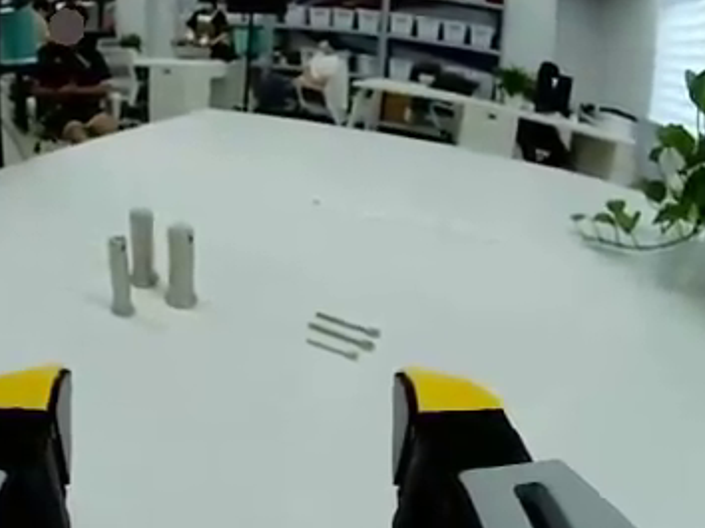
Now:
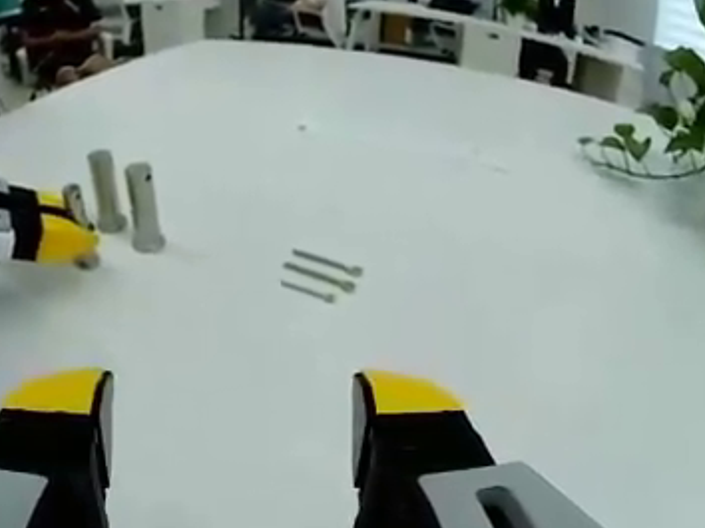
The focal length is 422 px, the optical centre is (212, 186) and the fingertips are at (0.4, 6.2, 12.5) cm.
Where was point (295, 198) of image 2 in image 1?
[314, 266]
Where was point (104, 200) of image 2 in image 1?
[140, 256]
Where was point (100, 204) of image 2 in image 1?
[135, 259]
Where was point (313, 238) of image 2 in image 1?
[332, 302]
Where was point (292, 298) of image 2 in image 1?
[316, 355]
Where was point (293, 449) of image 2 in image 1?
[324, 486]
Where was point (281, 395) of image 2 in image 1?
[311, 438]
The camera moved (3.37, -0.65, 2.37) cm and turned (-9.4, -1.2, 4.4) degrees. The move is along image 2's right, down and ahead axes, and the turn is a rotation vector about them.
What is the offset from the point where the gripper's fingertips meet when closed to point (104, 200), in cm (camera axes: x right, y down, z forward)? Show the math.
Match in image 1: (140, 256)
Lens distortion: small
Corrected for the turn = (140, 256) rotated by (9.4, 1.2, -4.4) degrees = (153, 191)
Disparity in x = 153 - 104 = 49 px
Pixels from centre = 153 - 212 = -59 px
Depth = (focal length * move right - pixels from centre * move ahead) / disparity = (422 * 3.37 - (-59) * 2.37) / 49 = (1422.14 - (-139.83)) / 49 = 1561.97 / 49 = 31.9 cm
Right of the camera ~ -8.3 cm
Down from the camera ~ 1.1 cm
From the fingertips = (right, down, depth) - fingertips = (-8.3, 1.1, 31.9) - (0.4, 6.2, 12.5) = (-8.7, -5.1, 19.4) cm
Is that point where the fingertips would close? no
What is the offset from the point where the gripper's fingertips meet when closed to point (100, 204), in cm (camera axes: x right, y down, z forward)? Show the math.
Match in image 1: (135, 259)
Lens distortion: small
Corrected for the turn = (135, 259) rotated by (9.4, 1.2, -4.4) degrees = (148, 194)
Disparity in x = 148 - 100 = 48 px
Pixels from centre = 148 - 212 = -64 px
Depth = (focal length * move right - pixels from centre * move ahead) / disparity = (422 * 3.37 - (-64) * 2.37) / 48 = (1422.14 - (-151.68)) / 48 = 1573.82 / 48 = 32.8 cm
Right of the camera ~ -8.9 cm
Down from the camera ~ 1.4 cm
From the fingertips = (right, down, depth) - fingertips = (-8.9, 1.4, 32.8) - (0.4, 6.2, 12.5) = (-9.3, -4.8, 20.3) cm
Is that point where the fingertips would close? no
